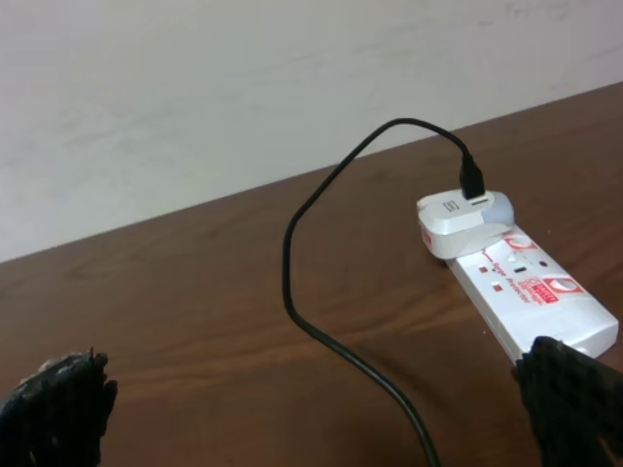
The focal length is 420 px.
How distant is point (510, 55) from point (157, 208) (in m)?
0.531

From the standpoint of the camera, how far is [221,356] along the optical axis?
33.9cm

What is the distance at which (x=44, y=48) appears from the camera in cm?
50.4

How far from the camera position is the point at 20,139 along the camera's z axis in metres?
0.555

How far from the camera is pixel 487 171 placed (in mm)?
457

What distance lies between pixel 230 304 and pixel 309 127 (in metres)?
0.292

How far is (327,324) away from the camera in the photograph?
336 millimetres

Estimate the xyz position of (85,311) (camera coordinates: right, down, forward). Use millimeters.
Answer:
(-246, 85, 450)

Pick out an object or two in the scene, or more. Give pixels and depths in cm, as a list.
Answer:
- charger [288, 265]: 41.5 cm
- socket [535, 288]: 27.5 cm

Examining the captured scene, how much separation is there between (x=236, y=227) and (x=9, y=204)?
0.363 m

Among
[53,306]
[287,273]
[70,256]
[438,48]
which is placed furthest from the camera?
[70,256]

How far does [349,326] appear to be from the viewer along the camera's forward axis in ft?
1.075

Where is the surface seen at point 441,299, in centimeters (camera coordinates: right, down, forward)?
(10.0, 5.0, 32.4)

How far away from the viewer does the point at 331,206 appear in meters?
0.487

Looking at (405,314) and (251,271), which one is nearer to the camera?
(405,314)

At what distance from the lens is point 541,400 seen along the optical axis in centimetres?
8.9

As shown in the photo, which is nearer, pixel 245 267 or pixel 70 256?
pixel 245 267

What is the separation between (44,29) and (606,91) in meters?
0.702
